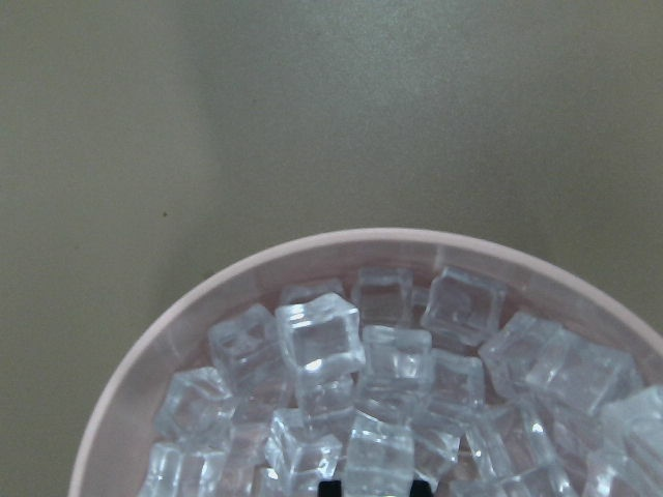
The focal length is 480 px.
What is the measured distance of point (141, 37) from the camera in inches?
10.03

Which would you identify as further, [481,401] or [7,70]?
[7,70]

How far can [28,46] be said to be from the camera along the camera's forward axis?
26.6cm

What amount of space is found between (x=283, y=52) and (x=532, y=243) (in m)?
0.154

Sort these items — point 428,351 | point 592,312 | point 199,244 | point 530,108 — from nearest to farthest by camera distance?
point 592,312 → point 428,351 → point 530,108 → point 199,244

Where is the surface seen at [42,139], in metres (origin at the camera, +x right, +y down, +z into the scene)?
(-0.160, -0.060, 0.264)

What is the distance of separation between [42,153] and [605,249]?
29.2 cm

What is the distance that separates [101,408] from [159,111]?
0.162 m

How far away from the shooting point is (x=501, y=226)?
224mm

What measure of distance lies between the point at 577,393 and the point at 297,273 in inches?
3.70

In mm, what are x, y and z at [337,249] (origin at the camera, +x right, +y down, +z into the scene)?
(1, 1, 145)

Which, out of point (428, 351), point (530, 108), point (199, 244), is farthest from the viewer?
point (199, 244)

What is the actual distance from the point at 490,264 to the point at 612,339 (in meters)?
0.042

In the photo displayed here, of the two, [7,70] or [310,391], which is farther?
[7,70]

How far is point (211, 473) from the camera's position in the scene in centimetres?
18.3

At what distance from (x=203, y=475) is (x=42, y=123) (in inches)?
8.18

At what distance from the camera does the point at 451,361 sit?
17.1cm

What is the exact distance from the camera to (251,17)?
245 mm

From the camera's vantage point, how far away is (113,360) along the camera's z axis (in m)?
0.256

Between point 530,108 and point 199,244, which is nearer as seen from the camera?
point 530,108

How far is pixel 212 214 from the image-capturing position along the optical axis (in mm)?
247

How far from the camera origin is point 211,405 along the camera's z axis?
17.9 cm

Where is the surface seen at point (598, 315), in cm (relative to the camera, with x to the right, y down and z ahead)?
(8.0, 2.1, 14.5)
